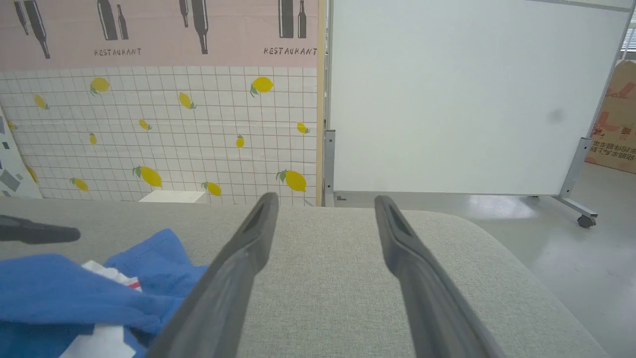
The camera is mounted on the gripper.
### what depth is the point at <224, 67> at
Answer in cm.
82.1 centimeters

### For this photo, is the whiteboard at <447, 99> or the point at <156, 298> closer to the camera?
the point at <156, 298>

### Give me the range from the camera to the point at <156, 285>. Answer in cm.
25.1 centimeters

